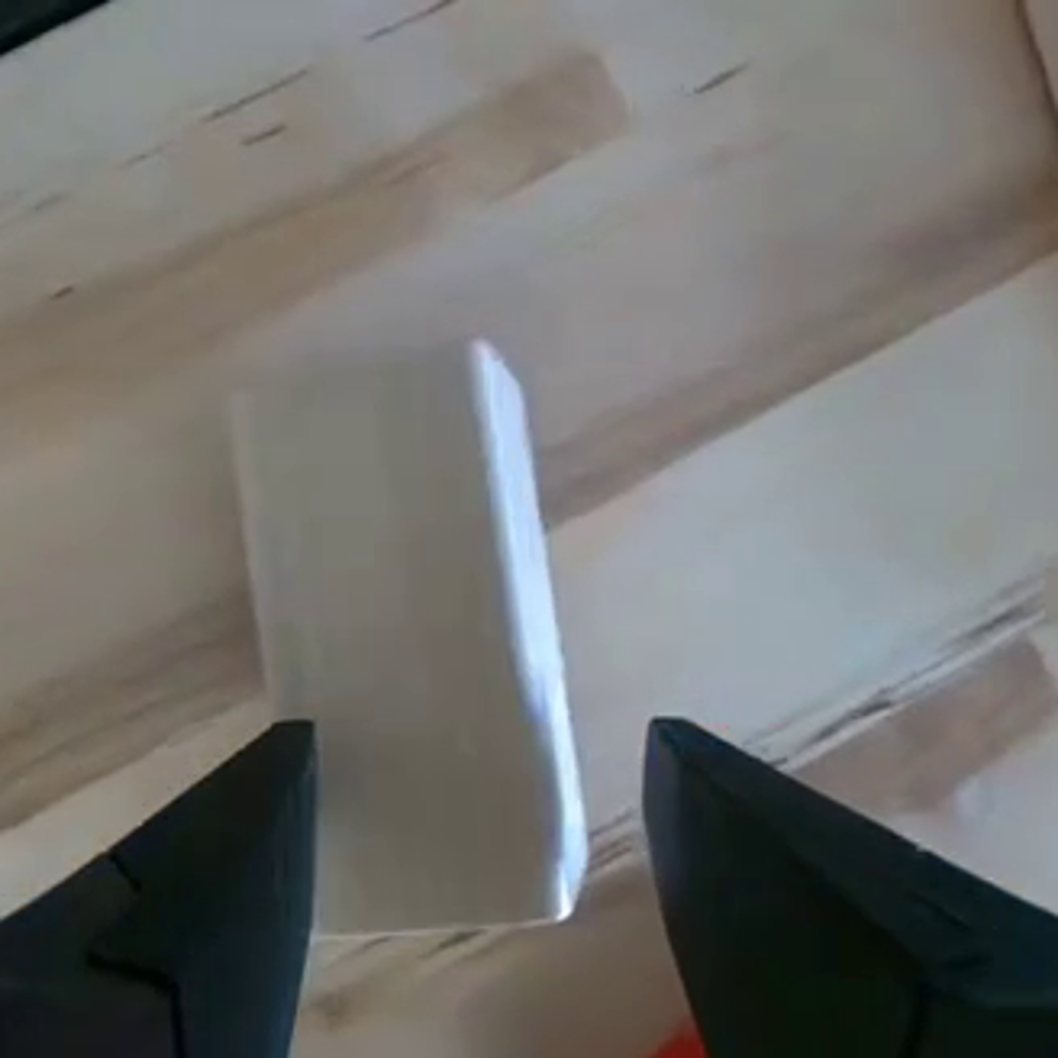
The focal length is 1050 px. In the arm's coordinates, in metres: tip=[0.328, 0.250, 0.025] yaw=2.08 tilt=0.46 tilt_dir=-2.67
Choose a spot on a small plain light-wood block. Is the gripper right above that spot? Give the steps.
Small plain light-wood block: pixel (408, 630)
Going straight down, the gripper lands at: (491, 756)
Error right in the picture ~ -0.009 m
Error up in the picture ~ 0.014 m
Picture right, in the arm's axes = (cos(yaw), sin(yaw)) = (cos(2.08), sin(2.08)) = (-0.487, 0.873)
Picture up, in the arm's axes = (-sin(yaw), cos(yaw)) = (-0.873, -0.487)
Move = error right * picture right + error up * picture up = -0.009 * (-0.487, 0.873) + 0.014 * (-0.873, -0.487) = (-0.008, -0.015) m
Goal = tip + move = (0.328, 0.250) + (-0.008, -0.015) = (0.320, 0.235) m
Length of the move = sqrt((-0.008)**2 + (-0.015)**2) = 0.017 m
Lined up (within 0.02 m)? 0.017 < 0.02, so yes
